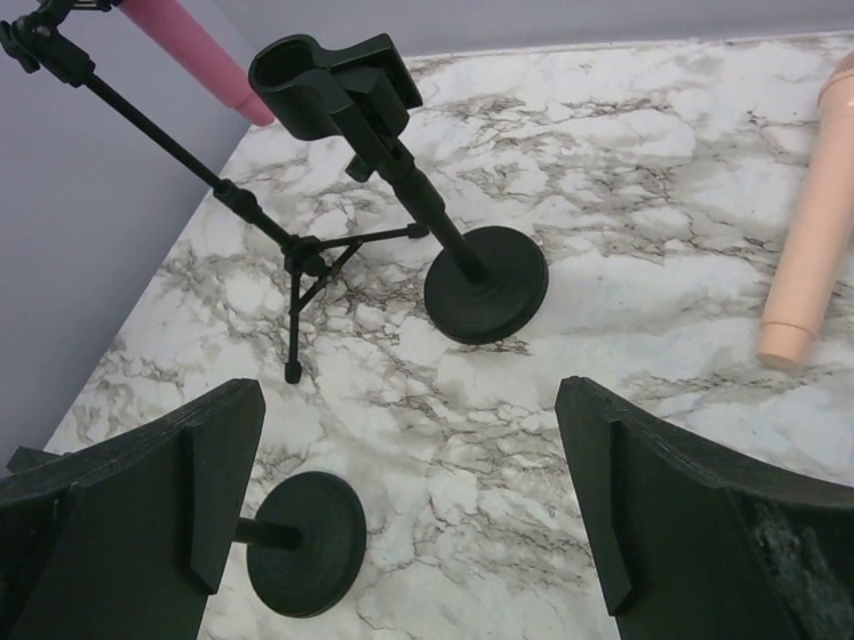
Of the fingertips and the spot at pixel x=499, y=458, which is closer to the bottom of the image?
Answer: the spot at pixel x=499, y=458
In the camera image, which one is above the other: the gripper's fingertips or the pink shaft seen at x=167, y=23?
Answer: the pink shaft seen at x=167, y=23
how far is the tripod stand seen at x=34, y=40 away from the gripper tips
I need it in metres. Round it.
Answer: around 0.33 metres
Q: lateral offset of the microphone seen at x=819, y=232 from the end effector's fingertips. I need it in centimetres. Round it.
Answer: 25 centimetres right
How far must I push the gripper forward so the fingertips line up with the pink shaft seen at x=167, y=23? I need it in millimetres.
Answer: around 336 millimetres
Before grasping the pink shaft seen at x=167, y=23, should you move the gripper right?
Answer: no
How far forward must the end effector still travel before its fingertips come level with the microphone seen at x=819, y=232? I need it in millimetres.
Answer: around 168 millimetres
